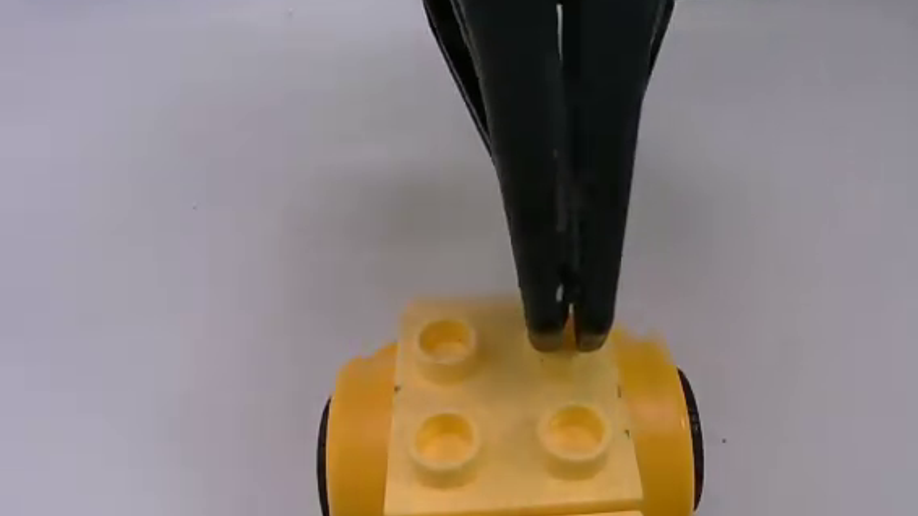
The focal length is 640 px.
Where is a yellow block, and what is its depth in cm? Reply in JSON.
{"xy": [508, 429], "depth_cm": 8.5}
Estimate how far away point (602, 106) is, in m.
0.068
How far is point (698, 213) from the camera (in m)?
0.177
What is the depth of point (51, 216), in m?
0.185
